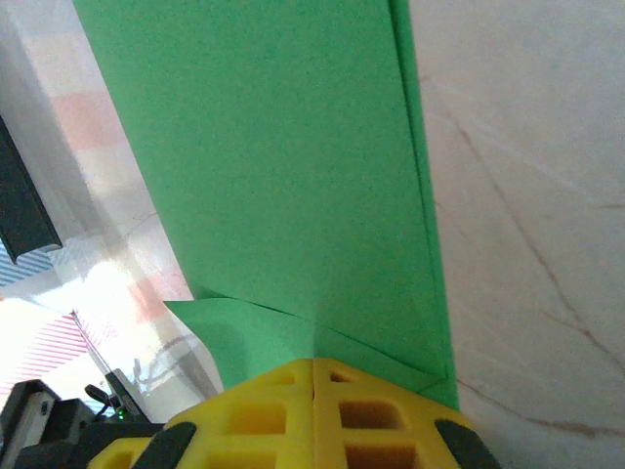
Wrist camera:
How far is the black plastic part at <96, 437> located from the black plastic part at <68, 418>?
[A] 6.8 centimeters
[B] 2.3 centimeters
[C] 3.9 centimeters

C

